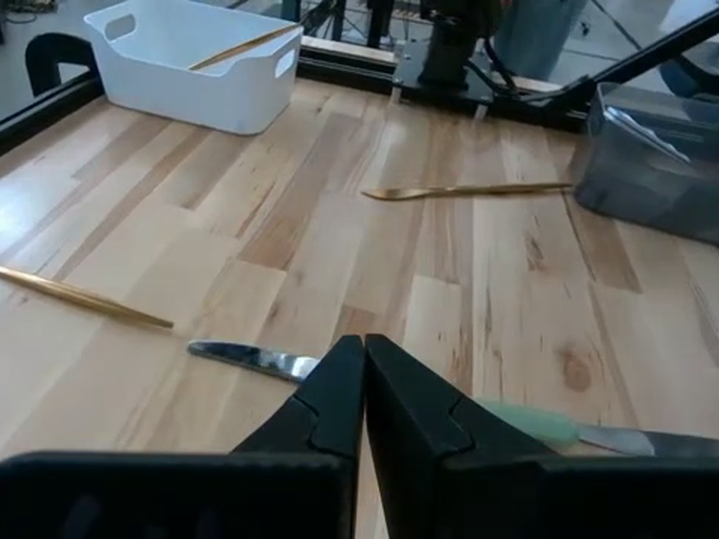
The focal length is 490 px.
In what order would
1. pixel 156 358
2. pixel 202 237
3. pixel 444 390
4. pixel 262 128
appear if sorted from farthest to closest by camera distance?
pixel 262 128, pixel 202 237, pixel 156 358, pixel 444 390

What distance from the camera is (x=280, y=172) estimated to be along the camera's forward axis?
1.465ft

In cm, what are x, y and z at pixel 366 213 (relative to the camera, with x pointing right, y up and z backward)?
(0.5, 4.8, -41.6)

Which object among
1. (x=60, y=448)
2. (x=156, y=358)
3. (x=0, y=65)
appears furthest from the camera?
(x=0, y=65)

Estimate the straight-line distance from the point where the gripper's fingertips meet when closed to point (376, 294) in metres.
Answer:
0.232

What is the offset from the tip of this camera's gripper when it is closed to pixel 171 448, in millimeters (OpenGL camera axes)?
(-95, -68, -122)

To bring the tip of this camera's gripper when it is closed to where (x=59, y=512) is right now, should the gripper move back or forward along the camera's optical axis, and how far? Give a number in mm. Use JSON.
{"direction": "back", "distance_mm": 77}

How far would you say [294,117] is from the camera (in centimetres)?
53.9

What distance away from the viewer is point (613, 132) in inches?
17.06

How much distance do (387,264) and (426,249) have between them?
0.041 metres

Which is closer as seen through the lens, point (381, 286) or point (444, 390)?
point (444, 390)

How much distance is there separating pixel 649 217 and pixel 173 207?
1.385ft

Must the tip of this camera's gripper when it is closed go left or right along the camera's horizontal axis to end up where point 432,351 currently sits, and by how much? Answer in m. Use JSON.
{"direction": "right", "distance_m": 0.043}

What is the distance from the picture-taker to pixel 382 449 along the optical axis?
0.283ft

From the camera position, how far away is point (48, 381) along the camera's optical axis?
9.66 inches

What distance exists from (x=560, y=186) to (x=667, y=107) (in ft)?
0.488

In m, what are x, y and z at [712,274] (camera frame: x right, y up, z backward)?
(0.294, -0.004, -0.425)

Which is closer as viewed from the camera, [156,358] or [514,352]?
[156,358]

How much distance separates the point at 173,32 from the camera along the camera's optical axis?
1.772 ft

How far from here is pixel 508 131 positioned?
1.974ft

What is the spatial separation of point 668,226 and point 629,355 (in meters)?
0.190

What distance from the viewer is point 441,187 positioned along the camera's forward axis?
469 mm

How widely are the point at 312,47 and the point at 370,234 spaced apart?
0.422m

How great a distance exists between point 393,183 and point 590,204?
0.188m

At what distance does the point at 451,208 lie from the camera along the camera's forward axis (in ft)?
1.455

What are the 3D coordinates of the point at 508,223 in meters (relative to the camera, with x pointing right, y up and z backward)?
(0.130, 0.040, -0.438)

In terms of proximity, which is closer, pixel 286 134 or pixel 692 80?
pixel 286 134
